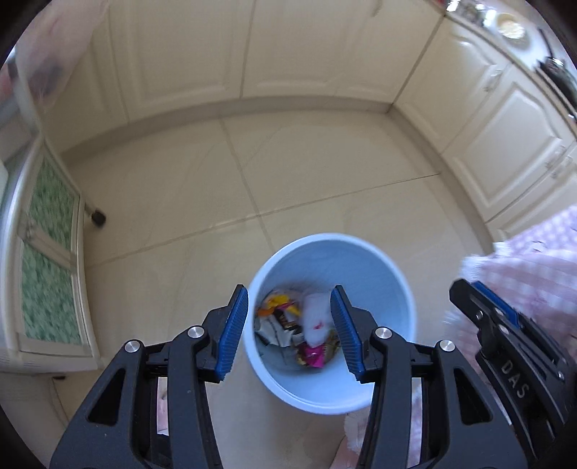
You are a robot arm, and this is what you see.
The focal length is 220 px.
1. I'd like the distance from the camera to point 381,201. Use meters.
That's 0.708 m.
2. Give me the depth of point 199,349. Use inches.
Approximately 2.6 in.
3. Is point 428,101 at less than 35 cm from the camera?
no
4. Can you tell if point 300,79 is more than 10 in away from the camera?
yes
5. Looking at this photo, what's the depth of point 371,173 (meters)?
Roughly 0.760 m.
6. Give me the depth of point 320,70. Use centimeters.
Its depth is about 68.9 cm.
